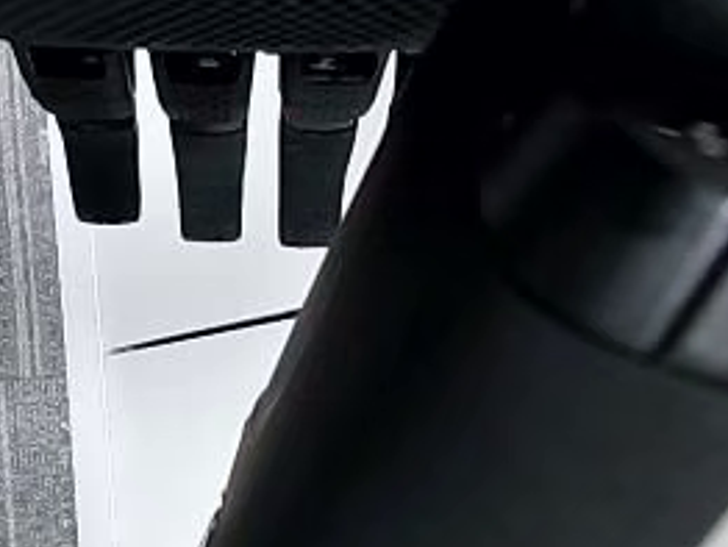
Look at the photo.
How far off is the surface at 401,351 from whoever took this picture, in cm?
4.3 cm from the camera.
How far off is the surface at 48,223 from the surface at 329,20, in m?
0.571 m or so.
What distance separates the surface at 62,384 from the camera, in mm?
Looks like 595 mm.
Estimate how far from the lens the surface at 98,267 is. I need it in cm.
Looks like 52.5 cm.
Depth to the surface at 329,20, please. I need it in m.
It's 0.082 m away.
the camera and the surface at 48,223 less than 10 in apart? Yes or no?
no
